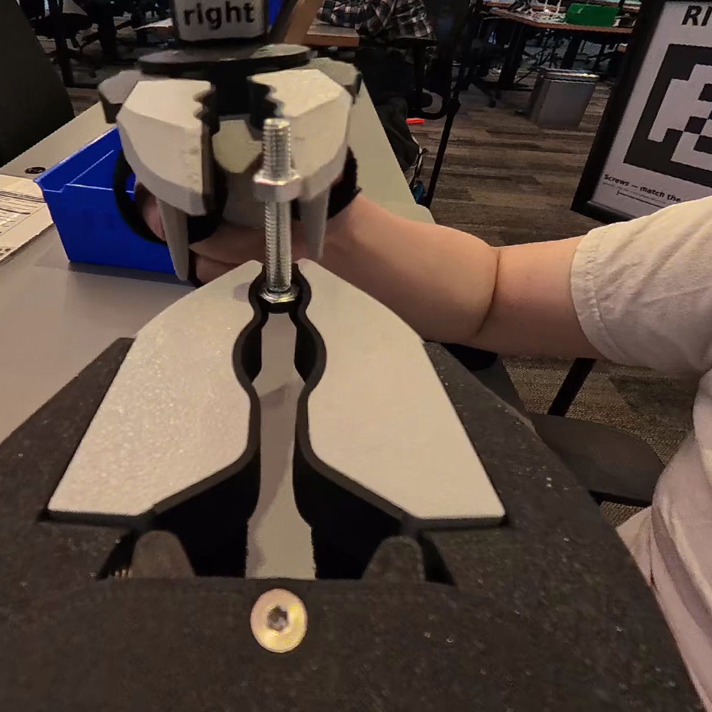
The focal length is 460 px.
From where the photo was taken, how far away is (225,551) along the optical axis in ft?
0.98

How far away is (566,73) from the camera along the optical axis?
3727 millimetres

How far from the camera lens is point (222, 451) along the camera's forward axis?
72mm

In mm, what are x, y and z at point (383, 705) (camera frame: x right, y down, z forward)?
(2, 32, 49)

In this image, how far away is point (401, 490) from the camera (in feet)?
0.24

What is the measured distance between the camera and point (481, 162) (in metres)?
3.09

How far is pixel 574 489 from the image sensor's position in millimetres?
77

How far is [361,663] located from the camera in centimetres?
5.2

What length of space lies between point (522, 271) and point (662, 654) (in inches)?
13.82

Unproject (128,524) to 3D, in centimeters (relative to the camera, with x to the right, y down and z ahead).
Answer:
(-3.1, 2.2, 6.2)

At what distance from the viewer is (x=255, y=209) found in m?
0.19

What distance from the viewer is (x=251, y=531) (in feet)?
1.03

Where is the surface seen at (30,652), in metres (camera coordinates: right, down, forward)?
(-0.033, 0.029, 0.046)
